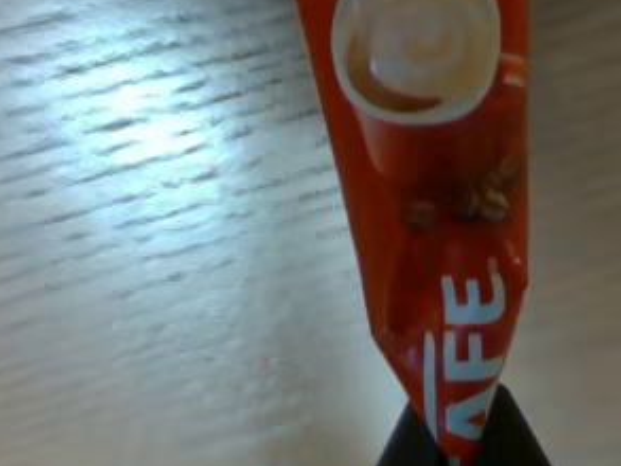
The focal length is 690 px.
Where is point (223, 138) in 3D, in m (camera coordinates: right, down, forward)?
(-0.014, -0.016, 0.118)

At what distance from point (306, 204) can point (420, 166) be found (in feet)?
0.204

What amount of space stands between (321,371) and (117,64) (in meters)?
0.086

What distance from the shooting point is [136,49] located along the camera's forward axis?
10.6cm

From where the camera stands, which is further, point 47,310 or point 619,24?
point 47,310

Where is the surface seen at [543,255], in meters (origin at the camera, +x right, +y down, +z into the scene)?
(0.051, 0.005, 0.146)

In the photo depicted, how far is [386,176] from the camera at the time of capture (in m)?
0.070

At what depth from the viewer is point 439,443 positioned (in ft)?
0.244

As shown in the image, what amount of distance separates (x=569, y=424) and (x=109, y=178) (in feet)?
0.486

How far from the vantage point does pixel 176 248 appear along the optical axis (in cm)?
13.3

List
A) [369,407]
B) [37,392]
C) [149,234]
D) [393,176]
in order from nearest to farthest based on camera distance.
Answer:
[393,176], [149,234], [37,392], [369,407]

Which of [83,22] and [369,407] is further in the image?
[369,407]

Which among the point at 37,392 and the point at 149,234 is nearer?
the point at 149,234

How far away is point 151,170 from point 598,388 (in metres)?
0.137

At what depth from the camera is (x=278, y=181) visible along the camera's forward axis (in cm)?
12.5

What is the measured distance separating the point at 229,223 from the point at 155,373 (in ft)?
0.145

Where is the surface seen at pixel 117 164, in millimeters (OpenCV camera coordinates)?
(-30, -11, 119)

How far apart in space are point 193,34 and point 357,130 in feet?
0.149

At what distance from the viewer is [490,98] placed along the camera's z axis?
0.066m

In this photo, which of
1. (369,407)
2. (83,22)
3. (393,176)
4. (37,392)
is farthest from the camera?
(369,407)

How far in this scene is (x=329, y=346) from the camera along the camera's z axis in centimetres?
15.7

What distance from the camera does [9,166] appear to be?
11.7 cm

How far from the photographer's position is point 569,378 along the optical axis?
0.180 m
